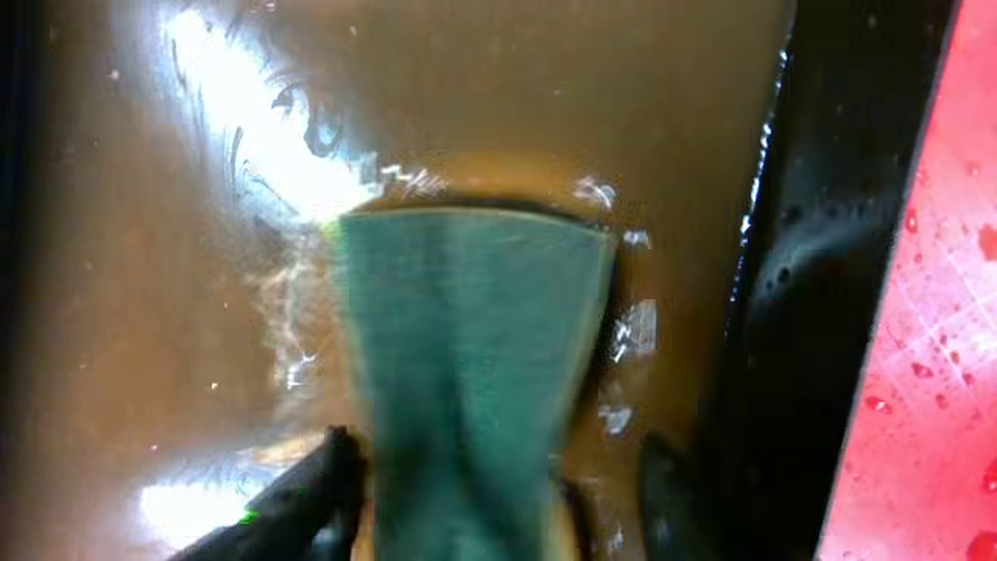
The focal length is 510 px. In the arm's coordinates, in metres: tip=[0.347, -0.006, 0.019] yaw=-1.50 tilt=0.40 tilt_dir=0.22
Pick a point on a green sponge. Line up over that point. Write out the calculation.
Green sponge: at (466, 359)
Where the gripper would land: (495, 454)
Gap right in the picture: about -0.006 m
Gap up in the picture: about 0.018 m
Picture right, in the arm's axes = (cos(yaw), sin(yaw)) = (cos(-1.50), sin(-1.50)) = (0.071, -0.997)
Picture up, in the arm's axes = (-sin(yaw), cos(yaw)) = (0.997, 0.071)
Move = gap right * picture right + gap up * picture up = -0.006 * (0.071, -0.997) + 0.018 * (0.997, 0.071) = (0.018, 0.007) m
Target = tip + move = (0.347, -0.006) + (0.018, 0.007) = (0.365, 0.001) m
Distance to move = sqrt(0.018^2 + 0.007^2) = 0.019 m
Lined up to begin with (within 0.02 m)? 0.019 < 0.02, so yes
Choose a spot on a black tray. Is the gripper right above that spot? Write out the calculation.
Black tray: at (810, 234)
Where the gripper would land: (495, 454)
Gap right in the picture: about 0.057 m
Gap up in the picture: about 0.043 m
Picture right, in the arm's axes = (cos(yaw), sin(yaw)) = (cos(-1.50), sin(-1.50)) = (0.071, -0.997)
Picture up, in the arm's axes = (-sin(yaw), cos(yaw)) = (0.997, 0.071)
Move = gap right * picture right + gap up * picture up = 0.057 * (0.071, -0.997) + 0.043 * (0.997, 0.071) = (0.047, -0.054) m
Target = tip + move = (0.347, -0.006) + (0.047, -0.054) = (0.394, -0.060) m
Distance to move = sqrt(0.047^2 + (-0.054)^2) = 0.072 m
Lined up (within 0.02 m)? 0.072 >= 0.02, so no
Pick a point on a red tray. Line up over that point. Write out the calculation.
Red tray: at (935, 388)
Where the gripper would land: (495, 454)
Gap right in the picture: about 0.101 m
Gap up in the picture: about 0.008 m
Picture right, in the arm's axes = (cos(yaw), sin(yaw)) = (cos(-1.50), sin(-1.50)) = (0.071, -0.997)
Picture up, in the arm's axes = (-sin(yaw), cos(yaw)) = (0.997, 0.071)
Move = gap right * picture right + gap up * picture up = 0.101 * (0.071, -0.997) + 0.008 * (0.997, 0.071) = (0.015, -0.100) m
Target = tip + move = (0.347, -0.006) + (0.015, -0.100) = (0.362, -0.106) m
Distance to move = sqrt(0.015^2 + (-0.100)^2) = 0.101 m
Lined up to begin with (within 0.02 m)? 0.101 >= 0.02, so no
